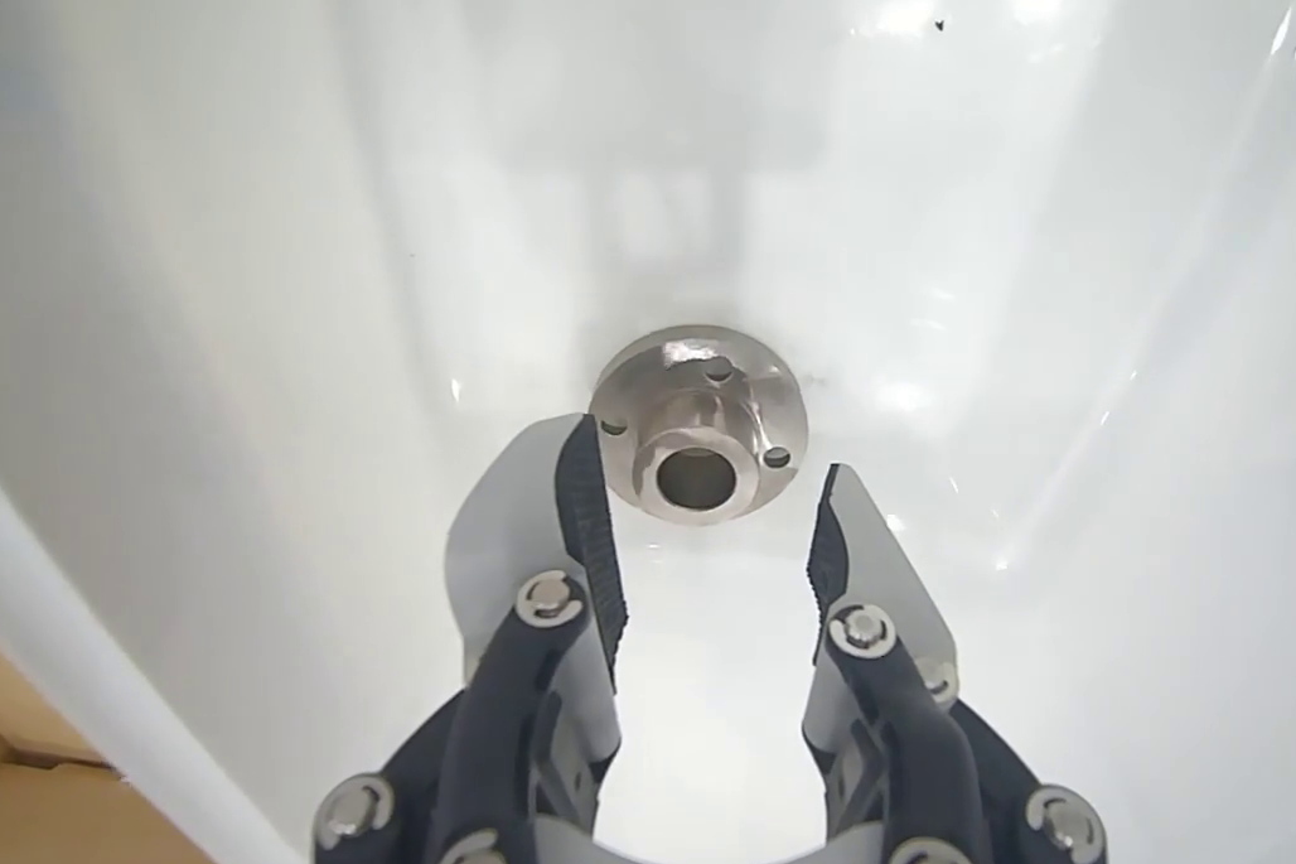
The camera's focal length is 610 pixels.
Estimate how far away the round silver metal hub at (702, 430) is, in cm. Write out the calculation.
Actual size ≈ 4.7 cm
Endpoints: (677, 327), (724, 520)
Apparent size = √((724 - 677)² + (520 - 327)²) = 199 px
Distance = focal length × actual size / apparent size = 610 × 4.7 / 199 = 14.4 cm
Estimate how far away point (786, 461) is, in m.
0.156
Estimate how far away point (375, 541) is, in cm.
18.6
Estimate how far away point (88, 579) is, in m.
0.125
